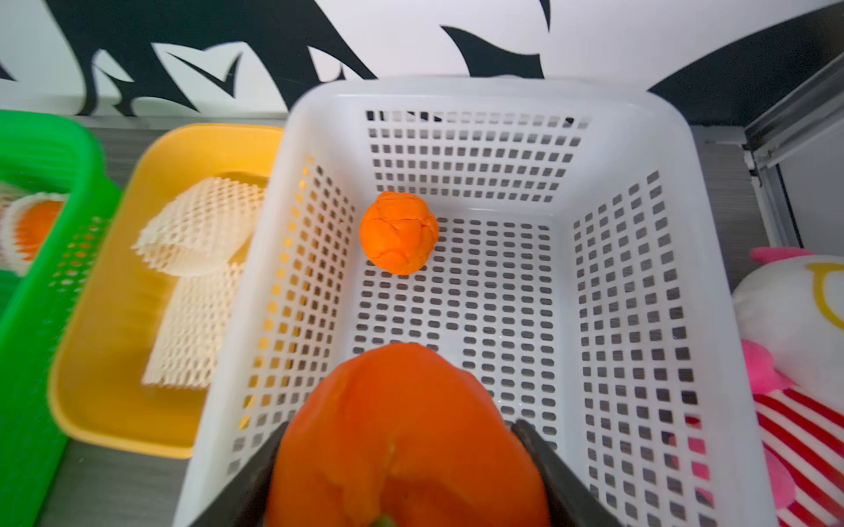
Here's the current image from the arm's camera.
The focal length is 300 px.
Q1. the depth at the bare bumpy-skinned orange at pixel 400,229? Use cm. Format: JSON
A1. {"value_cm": 22.3}

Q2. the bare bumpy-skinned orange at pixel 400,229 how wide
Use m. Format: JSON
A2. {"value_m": 0.060}

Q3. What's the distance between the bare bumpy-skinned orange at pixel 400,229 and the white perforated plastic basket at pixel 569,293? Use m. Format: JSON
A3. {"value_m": 0.158}

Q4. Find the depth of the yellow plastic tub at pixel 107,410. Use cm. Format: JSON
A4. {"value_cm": 21.7}

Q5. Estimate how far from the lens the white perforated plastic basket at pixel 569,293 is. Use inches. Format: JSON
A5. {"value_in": 10.1}

